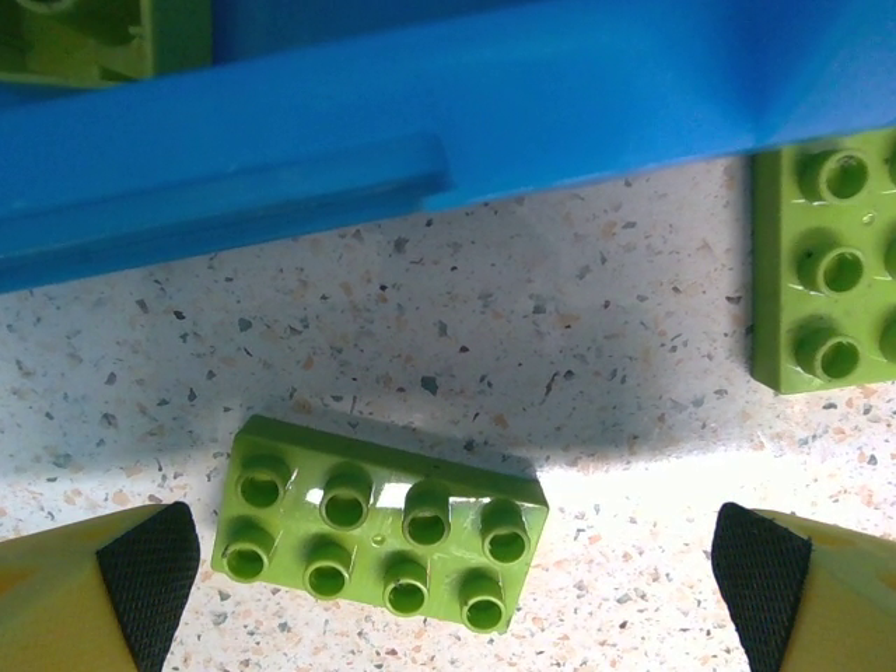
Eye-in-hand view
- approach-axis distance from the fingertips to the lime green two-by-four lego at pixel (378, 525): 1.3 cm
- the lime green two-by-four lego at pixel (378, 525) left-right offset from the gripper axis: left: 1.6 cm
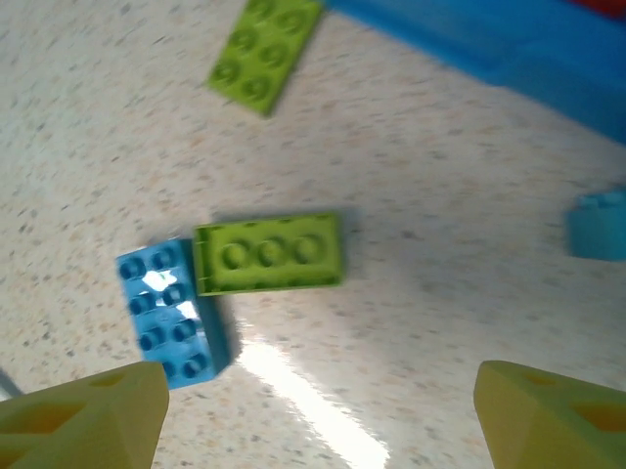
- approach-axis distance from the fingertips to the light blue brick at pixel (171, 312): 6.7 cm
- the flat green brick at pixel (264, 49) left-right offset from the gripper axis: left: 2.4 cm
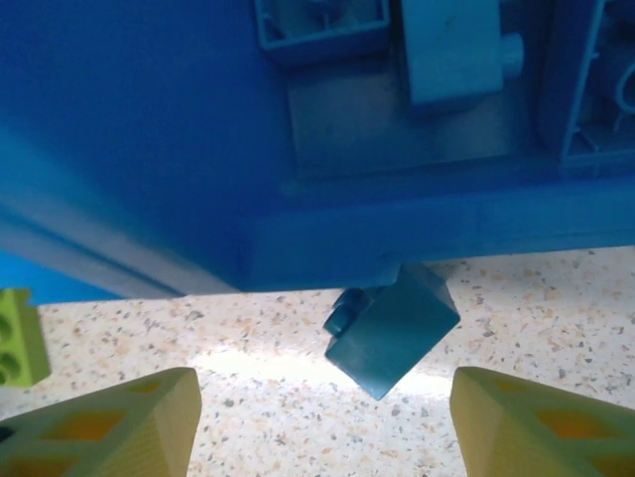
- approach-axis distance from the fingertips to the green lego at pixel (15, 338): 5.0 cm
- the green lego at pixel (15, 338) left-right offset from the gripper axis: left: 12.1 cm
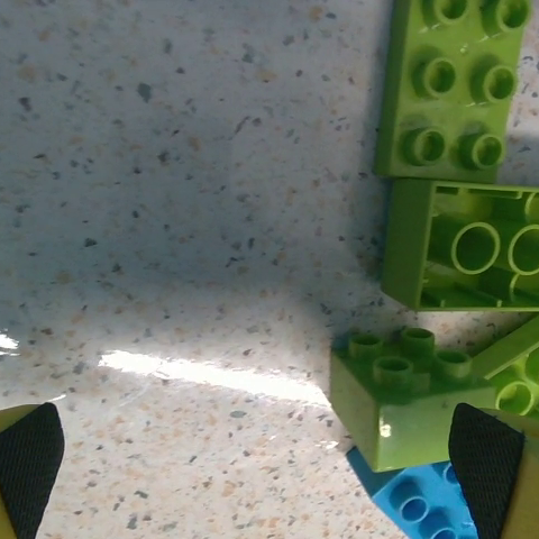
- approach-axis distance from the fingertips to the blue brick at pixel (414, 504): 1.4 cm
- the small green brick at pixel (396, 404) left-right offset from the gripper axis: right: 3.3 cm
